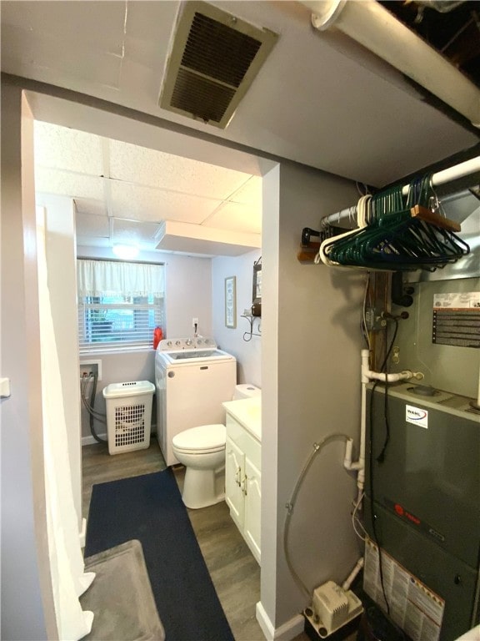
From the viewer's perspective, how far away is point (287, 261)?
1.10 metres

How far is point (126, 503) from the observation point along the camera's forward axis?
2.04m

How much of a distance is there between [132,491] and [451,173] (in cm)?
279

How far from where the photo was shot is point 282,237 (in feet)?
3.56

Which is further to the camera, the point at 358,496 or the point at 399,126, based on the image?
the point at 358,496

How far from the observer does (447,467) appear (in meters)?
0.94

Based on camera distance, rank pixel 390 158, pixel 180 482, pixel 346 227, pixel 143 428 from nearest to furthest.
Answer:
pixel 390 158
pixel 346 227
pixel 180 482
pixel 143 428

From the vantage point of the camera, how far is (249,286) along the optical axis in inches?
105

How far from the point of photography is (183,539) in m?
1.73

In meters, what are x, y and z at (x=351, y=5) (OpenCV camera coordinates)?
(0.21, -0.60, 0.49)

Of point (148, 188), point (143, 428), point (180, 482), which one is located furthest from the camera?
point (143, 428)

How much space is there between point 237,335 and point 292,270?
189 centimetres

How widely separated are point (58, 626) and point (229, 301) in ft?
8.34

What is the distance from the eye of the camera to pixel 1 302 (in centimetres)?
71

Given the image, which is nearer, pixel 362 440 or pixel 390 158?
pixel 390 158

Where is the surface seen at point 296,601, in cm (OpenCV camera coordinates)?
(26, 132, 121)

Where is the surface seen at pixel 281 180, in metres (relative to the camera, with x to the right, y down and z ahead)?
(0.17, -0.57, 1.06)

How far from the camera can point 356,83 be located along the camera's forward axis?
67 cm

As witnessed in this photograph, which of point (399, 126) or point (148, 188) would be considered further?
point (148, 188)

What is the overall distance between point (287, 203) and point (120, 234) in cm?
189

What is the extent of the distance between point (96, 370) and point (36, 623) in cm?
236

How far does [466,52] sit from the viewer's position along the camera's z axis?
0.67 metres

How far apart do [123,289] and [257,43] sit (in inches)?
118
